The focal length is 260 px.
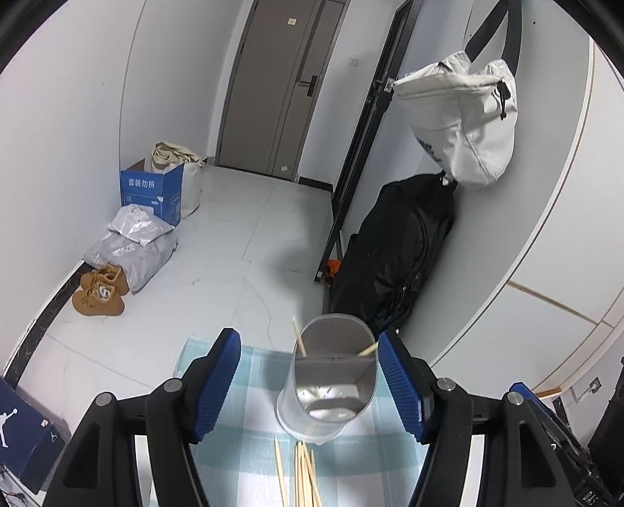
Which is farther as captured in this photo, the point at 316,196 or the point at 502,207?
the point at 316,196

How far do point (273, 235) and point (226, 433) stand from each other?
4.423 ft

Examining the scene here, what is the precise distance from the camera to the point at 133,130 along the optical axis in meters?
0.988

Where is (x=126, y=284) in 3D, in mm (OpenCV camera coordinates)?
(-762, 114, 848)

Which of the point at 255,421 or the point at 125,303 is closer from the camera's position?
the point at 255,421

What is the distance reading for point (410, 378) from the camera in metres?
0.077

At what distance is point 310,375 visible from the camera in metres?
0.293

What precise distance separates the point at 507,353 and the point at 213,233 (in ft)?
4.851

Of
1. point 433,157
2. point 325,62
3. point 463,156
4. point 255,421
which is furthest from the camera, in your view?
point 325,62

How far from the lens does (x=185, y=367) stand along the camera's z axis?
35.2 centimetres

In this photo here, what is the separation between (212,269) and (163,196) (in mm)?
452

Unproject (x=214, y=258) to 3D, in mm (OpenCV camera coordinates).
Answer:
(-498, 19, 1247)

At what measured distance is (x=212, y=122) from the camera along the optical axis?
82.99 inches

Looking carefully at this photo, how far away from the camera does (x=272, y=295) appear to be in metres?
1.151

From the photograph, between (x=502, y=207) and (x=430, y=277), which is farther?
(x=430, y=277)

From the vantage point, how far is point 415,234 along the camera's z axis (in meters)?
0.480

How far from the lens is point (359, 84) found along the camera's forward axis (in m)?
1.963

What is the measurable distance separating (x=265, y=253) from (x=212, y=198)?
29.19 inches

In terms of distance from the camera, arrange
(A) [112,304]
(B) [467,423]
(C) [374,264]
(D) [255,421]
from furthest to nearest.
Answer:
1. (A) [112,304]
2. (C) [374,264]
3. (D) [255,421]
4. (B) [467,423]

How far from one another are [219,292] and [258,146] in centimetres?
176.0

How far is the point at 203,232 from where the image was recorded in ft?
4.589

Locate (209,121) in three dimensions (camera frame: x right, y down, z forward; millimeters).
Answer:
(-951, -1267, 2050)

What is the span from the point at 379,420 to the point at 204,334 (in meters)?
0.729
